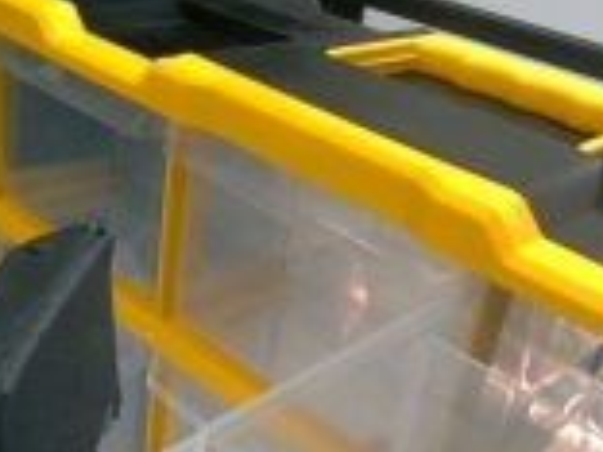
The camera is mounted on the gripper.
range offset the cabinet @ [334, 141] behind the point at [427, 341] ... 3.9 cm
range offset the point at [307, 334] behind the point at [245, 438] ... 11.0 cm
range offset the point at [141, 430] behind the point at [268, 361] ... 6.0 cm
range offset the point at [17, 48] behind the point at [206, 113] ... 6.4 cm
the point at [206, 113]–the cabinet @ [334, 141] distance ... 5.0 cm
